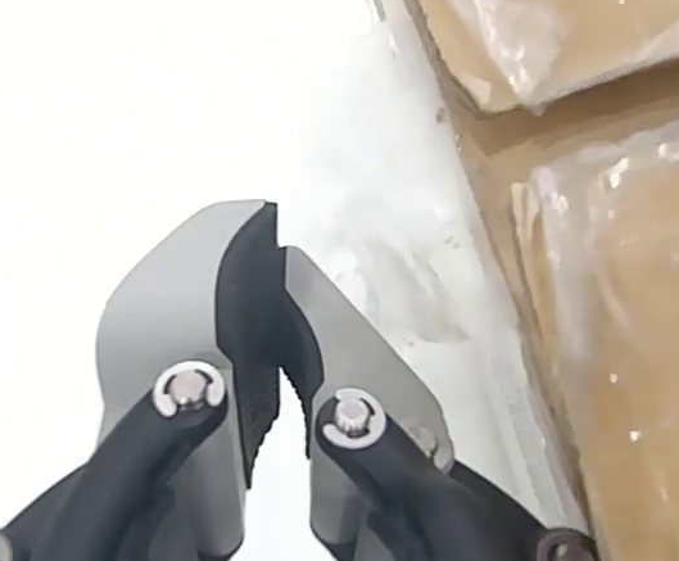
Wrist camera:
**Point (146,13) is how far from the camera? In inches, please.**
11.3 inches

**Give me the depth of point (10,134). In inches, please.**
11.6 inches

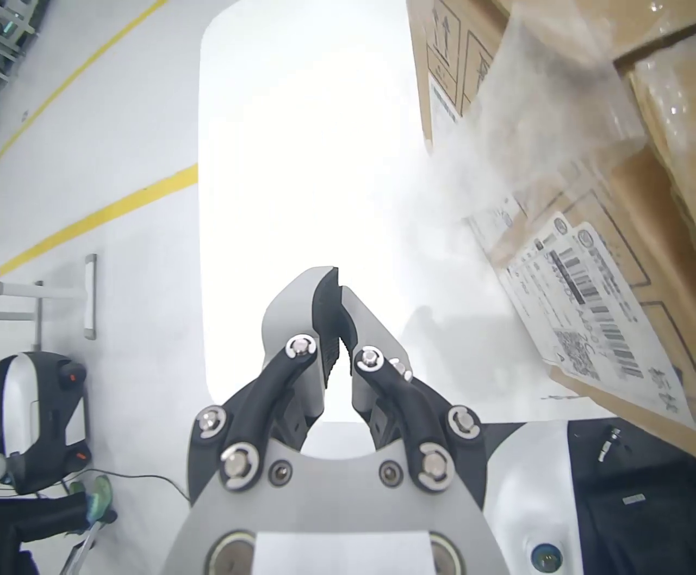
**Point (225,23) is how far from the camera? In inches, please.**
14.1 inches

**Give me the depth of point (158,562). In inches, please.**
42.7 inches

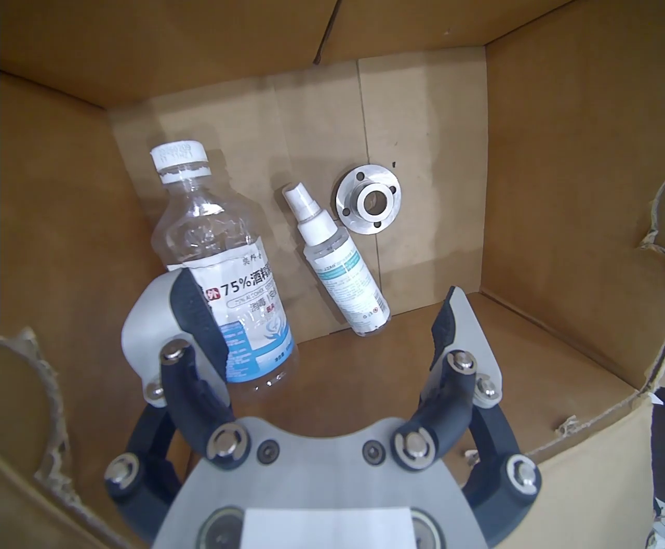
**Point (174,334) is how far from the camera? In inches, please.**
3.3 inches

**Give me the depth of point (110,255). In inches, please.**
5.6 inches

